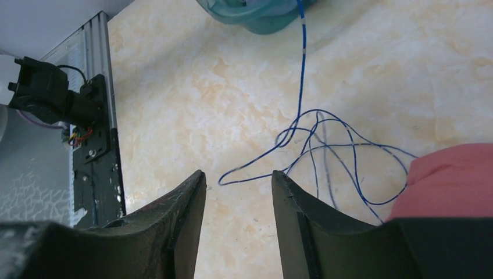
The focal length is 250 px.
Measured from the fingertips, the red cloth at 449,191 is 190 mm away.
